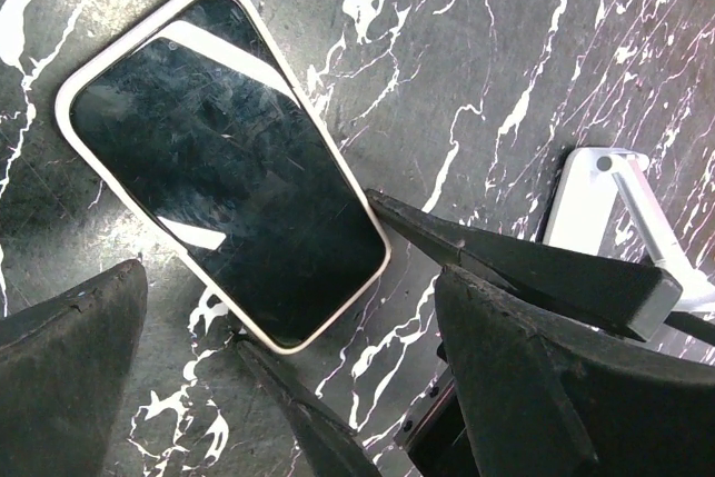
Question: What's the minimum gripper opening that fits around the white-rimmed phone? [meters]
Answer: 0.076 metres.

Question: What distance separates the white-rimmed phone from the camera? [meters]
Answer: 0.171 metres.

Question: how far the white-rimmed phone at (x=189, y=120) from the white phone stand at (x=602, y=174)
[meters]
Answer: 0.279 metres.

